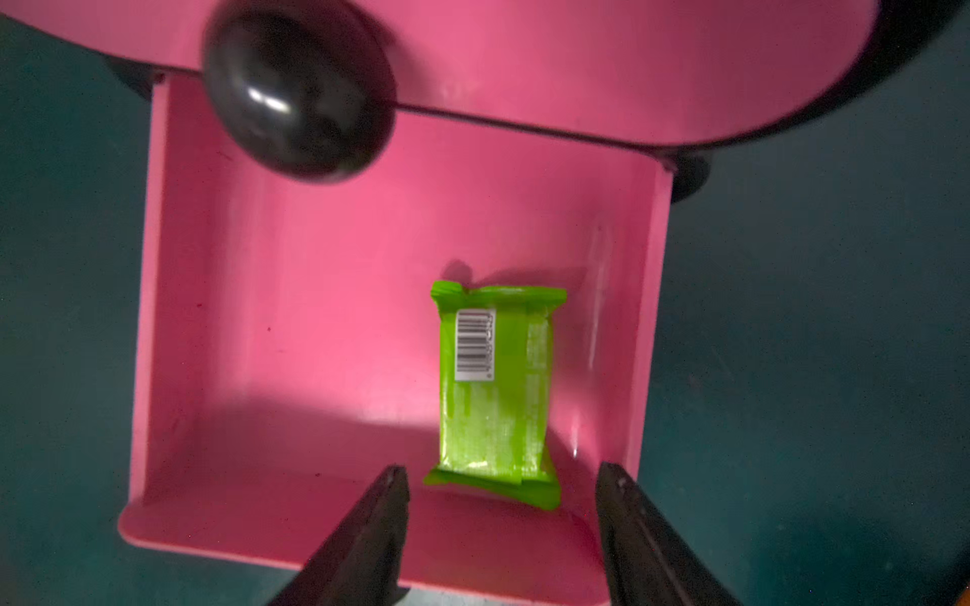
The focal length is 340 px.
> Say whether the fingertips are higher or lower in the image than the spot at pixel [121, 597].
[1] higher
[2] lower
[1] higher
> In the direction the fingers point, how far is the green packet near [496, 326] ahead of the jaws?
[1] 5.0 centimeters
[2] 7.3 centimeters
[1] 5.0 centimeters
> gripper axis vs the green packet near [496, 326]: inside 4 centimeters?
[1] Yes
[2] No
[1] Yes
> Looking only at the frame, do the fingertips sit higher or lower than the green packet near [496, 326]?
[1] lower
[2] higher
[1] lower
